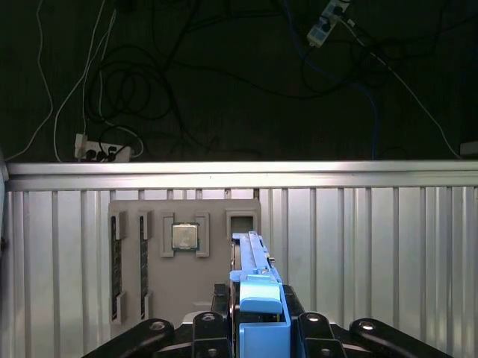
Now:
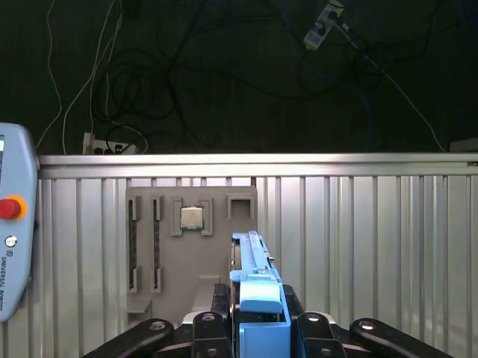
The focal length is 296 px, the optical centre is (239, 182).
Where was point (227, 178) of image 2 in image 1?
[226, 190]
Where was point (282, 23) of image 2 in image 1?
[285, 18]
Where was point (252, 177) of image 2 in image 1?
[254, 189]
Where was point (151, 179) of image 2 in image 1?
[139, 191]
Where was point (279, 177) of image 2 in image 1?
[286, 189]
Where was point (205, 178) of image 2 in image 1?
[201, 190]
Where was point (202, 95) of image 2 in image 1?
[200, 94]
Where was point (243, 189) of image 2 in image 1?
[244, 203]
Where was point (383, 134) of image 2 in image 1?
[390, 135]
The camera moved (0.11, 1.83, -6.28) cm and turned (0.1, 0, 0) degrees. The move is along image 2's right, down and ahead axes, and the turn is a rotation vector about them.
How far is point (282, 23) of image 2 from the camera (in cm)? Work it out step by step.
Same point in image 1: (285, 18)
Lens distortion: small
Corrected for the turn = (285, 18) rotated by (-0.1, 0, 0) degrees = (285, 19)
Parallax in y = 19 - 23 = -4 px, too small to triangulate
Depth: about 127.0 cm
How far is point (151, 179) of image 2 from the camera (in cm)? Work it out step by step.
Same point in image 1: (139, 191)
Lens distortion: small
Corrected for the turn = (139, 191) rotated by (-0.1, 0, 0) degrees = (139, 192)
Parallax in y = 192 - 179 = 13 px
Pixels from centre = 192 - 182 = 10 px
Depth = (focal length * move down - pixels from centre * move ahead) / parallax = (296 * 1.83 - 10 * (-6.28)) / 13 = (541.68 - (-62.8)) / 13 = 604.48 / 13 = 46.5 cm
